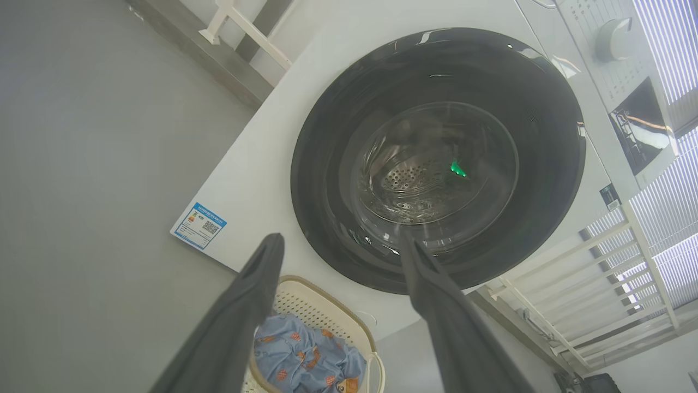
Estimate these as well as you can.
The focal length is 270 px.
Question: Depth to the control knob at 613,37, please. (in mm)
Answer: I'd say 338 millimetres.

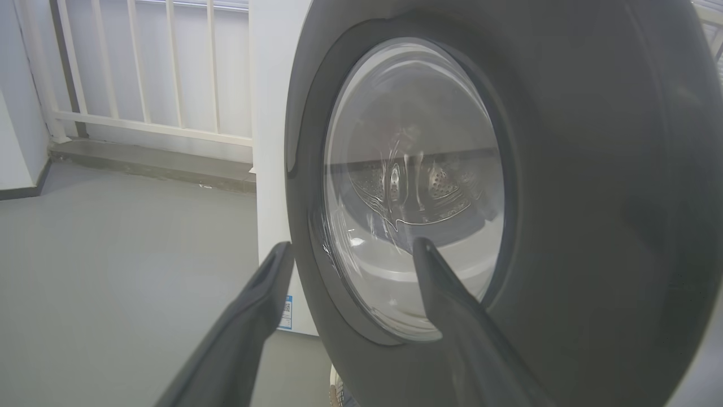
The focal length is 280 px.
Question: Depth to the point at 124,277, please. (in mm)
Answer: I'd say 735 millimetres.

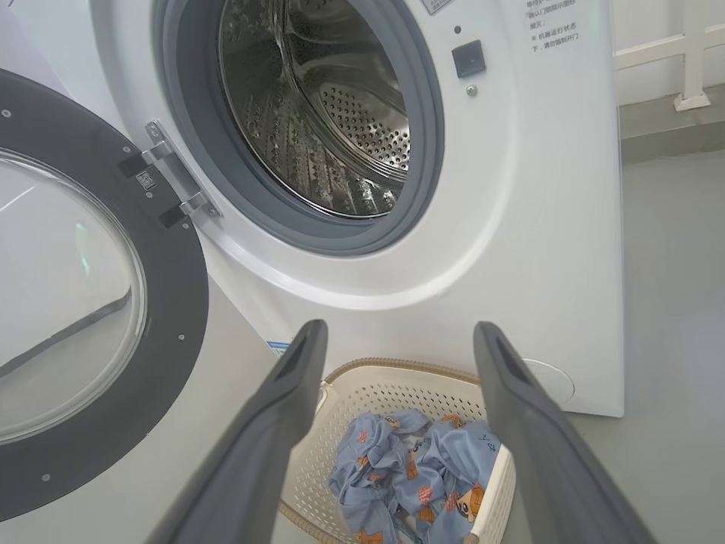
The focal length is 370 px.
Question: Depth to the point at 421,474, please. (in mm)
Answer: I'd say 417 millimetres.

